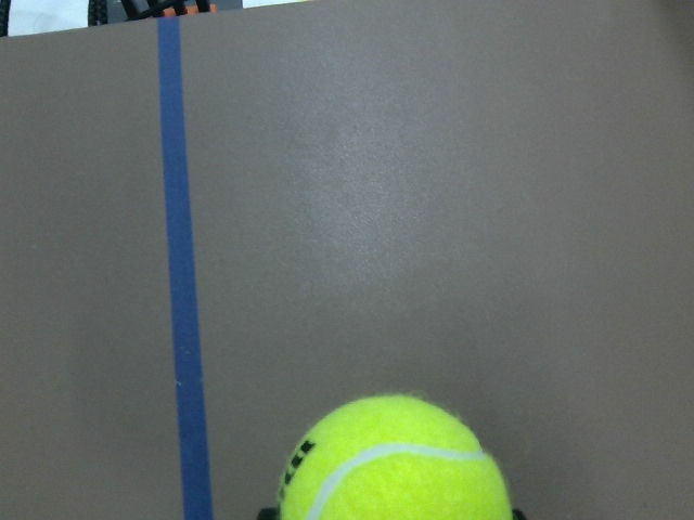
measured depth of the spot at pixel <153, 444> = 20.8 cm.
range to the spot at pixel <177, 154> = 24.8 cm.
the spot at pixel <145, 213> to the spot at pixel <517, 480> depth separation = 3.7 cm.
the spot at pixel <145, 213> distance from the spot at pixel <177, 154> = 3.4 cm.
Euclidean the spot at pixel <618, 159>–the spot at pixel <326, 365> = 17.2 cm.
camera-to-spot at pixel <326, 365> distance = 21.6 cm.
the spot at pixel <248, 324> depth value = 22.2 cm.
